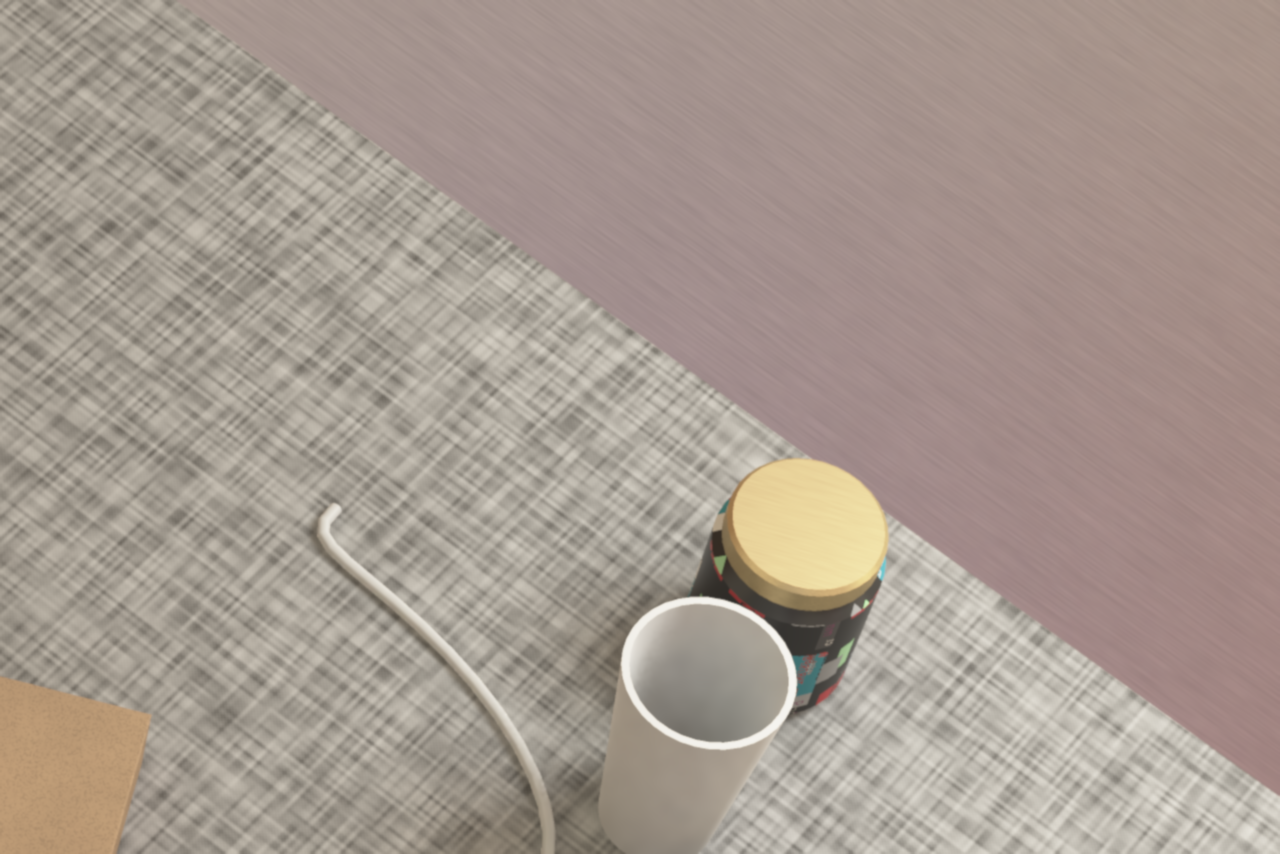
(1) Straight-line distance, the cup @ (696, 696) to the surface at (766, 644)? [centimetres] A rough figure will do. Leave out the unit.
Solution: 6
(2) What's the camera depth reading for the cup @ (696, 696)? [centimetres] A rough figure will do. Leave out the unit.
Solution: 204
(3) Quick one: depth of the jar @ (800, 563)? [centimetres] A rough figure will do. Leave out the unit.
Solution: 203
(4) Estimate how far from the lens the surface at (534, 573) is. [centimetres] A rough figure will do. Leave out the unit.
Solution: 212
